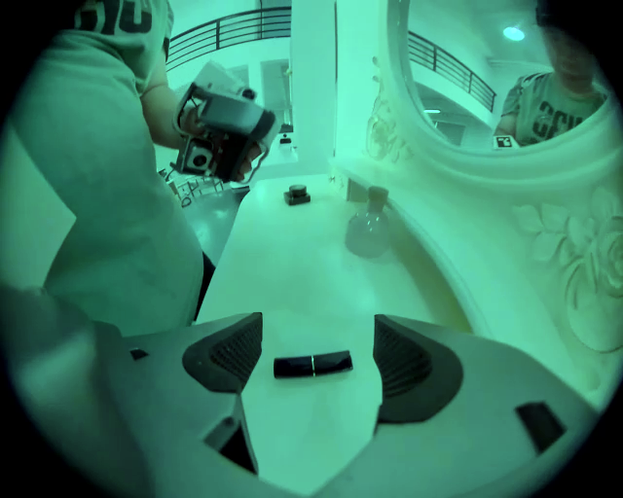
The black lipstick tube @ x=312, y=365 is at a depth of 114 millimeters.
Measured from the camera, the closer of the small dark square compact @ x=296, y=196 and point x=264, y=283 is point x=264, y=283.
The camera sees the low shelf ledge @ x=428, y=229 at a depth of 142 millimeters.
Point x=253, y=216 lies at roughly 357 millimeters from the camera.
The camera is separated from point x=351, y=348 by 138 millimeters.
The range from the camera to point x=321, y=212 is 358 millimeters.
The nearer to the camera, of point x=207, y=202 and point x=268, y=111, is point x=268, y=111.
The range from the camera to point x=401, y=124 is 236 millimeters.
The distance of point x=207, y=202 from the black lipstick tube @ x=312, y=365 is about 3187 millimeters.
